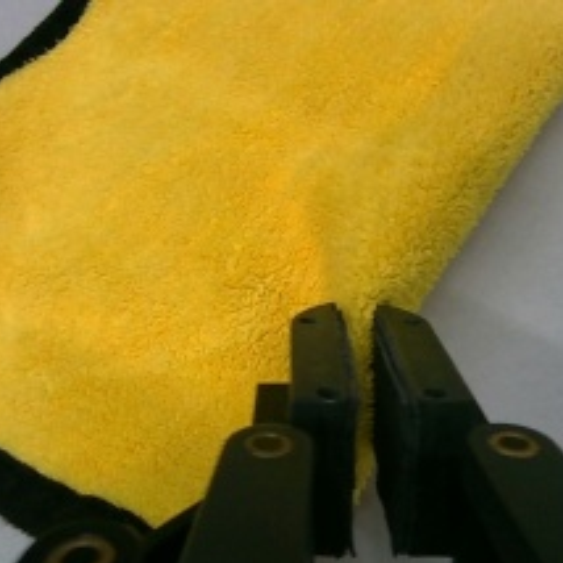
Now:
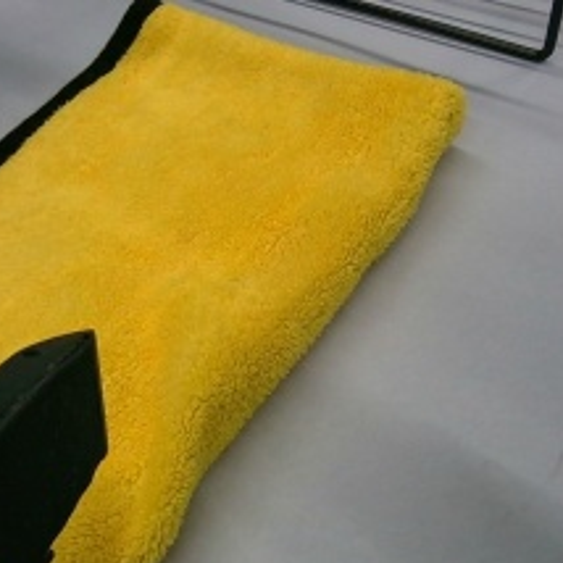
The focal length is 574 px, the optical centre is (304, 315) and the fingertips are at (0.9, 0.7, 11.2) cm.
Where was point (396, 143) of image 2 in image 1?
out of view
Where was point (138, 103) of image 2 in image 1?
out of view
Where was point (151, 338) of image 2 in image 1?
[301, 235]
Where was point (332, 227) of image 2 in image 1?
[511, 62]
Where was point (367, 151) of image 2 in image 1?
out of view
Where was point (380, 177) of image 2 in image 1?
[562, 1]
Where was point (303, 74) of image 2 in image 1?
out of view
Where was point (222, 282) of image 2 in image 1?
[372, 149]
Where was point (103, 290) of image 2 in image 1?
[231, 180]
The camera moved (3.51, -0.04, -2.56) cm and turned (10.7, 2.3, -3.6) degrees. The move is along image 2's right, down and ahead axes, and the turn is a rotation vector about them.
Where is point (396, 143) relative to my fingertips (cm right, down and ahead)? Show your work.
Same point in image 1: out of view, so can't triangulate
Estimated depth ≈ 17.8 cm
Right of the camera = (x − centre x) × depth ÷ focal length = (396 − 304) × 17.8 ÷ 574 = 2.9 cm
Down from the camera = (y − centre y) × depth ÷ focal length = (143 − 315) × 17.8 ÷ 574 = -5.3 cm
From the fingertips = (right, down, depth) − fingertips = (2.9, -5.3, 17.8) − (0.9, 0.7, 11.2) = (2.0, -6.0, 6.6) cm
Would the fingertips close on that exact spot? no
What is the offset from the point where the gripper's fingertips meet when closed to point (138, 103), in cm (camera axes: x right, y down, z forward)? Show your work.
Same point in image 1: out of view, so can't triangulate
Estimated depth ≈ 21.4 cm
Right of the camera = (x − centre x) × depth ÷ focal length = (138 − 304) × 21.4 ÷ 574 = -6.2 cm
Down from the camera = (y − centre y) × depth ÷ focal length = (103 − 315) × 21.4 ÷ 574 = -7.9 cm
From the fingertips = (right, down, depth) − fingertips = (-6.2, -7.9, 21.4) − (0.9, 0.7, 11.2) = (-7.1, -8.6, 10.2) cm
Would the fingertips close on that exact spot? no
